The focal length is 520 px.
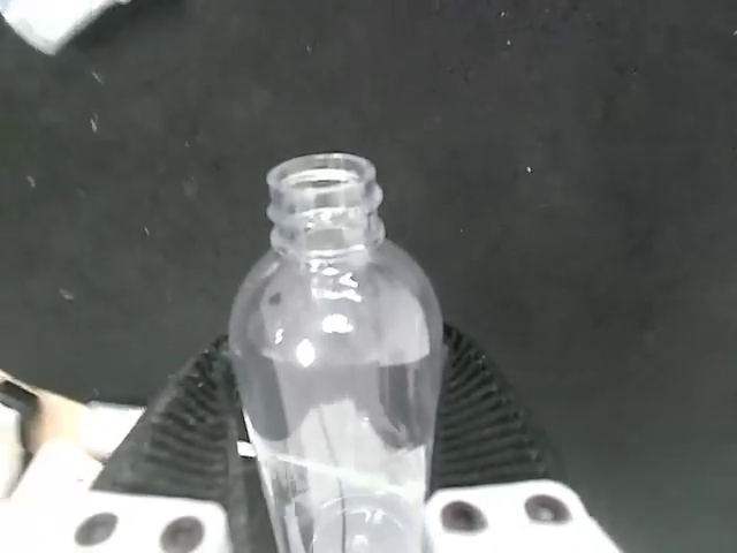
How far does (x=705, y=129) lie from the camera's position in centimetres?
17.9

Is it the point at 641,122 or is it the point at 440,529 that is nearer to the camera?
the point at 440,529

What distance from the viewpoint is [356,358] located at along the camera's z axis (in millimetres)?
109

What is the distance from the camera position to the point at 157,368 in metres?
0.183

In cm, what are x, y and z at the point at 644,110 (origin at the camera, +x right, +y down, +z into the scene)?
(9.3, -5.4, 17.4)

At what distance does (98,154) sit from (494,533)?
14.8 centimetres

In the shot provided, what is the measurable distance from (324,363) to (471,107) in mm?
101

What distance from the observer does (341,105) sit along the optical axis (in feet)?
0.530

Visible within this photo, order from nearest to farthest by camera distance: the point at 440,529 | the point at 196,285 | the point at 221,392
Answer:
1. the point at 440,529
2. the point at 221,392
3. the point at 196,285

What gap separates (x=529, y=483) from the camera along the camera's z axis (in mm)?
83

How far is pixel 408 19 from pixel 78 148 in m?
0.105

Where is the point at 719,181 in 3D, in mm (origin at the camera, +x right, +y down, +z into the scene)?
(126, -32, 186)

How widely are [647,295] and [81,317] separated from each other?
0.662 ft

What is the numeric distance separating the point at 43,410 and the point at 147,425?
0.119 meters

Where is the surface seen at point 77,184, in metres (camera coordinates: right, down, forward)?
(-0.087, -0.026, 0.160)

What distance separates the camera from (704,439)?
224 millimetres

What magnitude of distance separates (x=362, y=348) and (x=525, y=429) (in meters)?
0.035

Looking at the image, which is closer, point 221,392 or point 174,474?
point 174,474

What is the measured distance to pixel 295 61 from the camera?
156mm

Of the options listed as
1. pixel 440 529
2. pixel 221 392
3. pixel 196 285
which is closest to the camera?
pixel 440 529

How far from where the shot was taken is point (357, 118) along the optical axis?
0.163 metres

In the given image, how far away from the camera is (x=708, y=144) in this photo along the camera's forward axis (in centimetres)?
18.1

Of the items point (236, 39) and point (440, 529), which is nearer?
point (440, 529)
